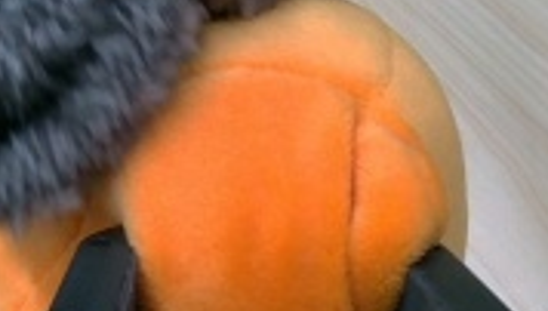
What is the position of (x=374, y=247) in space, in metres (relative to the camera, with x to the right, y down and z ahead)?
(0.012, 0.012, 0.087)

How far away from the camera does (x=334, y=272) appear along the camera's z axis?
8.6cm

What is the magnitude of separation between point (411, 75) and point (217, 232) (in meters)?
0.036

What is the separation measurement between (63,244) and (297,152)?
3.4cm

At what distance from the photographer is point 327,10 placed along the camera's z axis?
0.099 meters

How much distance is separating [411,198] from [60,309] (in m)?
0.046

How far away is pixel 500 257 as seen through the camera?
231 mm

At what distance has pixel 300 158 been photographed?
87 mm

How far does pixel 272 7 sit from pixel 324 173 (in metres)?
0.027

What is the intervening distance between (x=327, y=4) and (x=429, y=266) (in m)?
0.040

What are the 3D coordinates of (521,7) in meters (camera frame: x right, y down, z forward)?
(0.107, -0.064, 0.318)

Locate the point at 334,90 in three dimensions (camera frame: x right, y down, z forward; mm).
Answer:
(7, -8, 90)

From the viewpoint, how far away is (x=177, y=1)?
10.5 centimetres

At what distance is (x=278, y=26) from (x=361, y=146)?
0.066 feet

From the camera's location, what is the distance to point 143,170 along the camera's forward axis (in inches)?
3.35

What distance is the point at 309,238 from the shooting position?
0.281 feet

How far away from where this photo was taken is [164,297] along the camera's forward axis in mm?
84

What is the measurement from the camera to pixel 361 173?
88 mm
